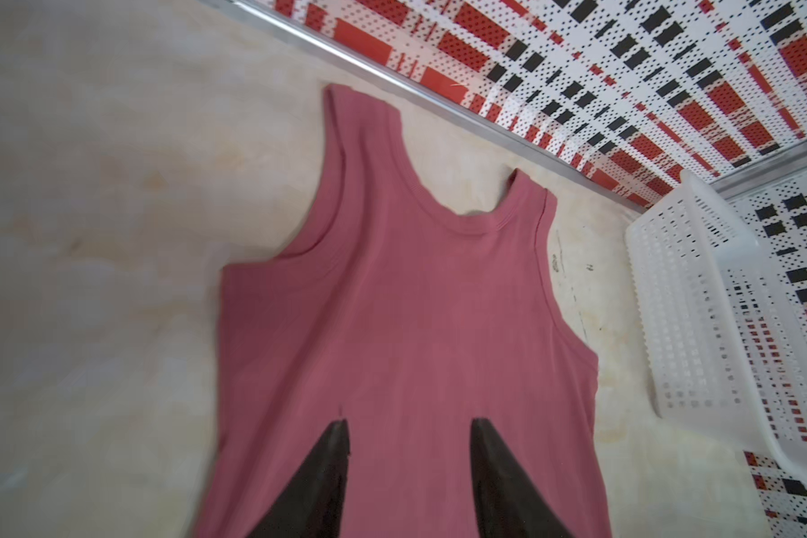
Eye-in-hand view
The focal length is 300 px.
Question: Do you know how far the fingertips are from the white perforated plastic basket @ (x=741, y=381)? A rough figure will do.
Answer: 16 inches

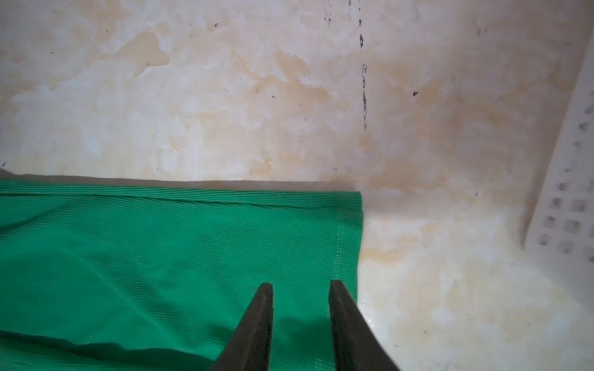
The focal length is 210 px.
Question: Do you know how far the fingertips are from the green cloth @ (x=135, y=271)? A rough figure will do.
Answer: 6 inches

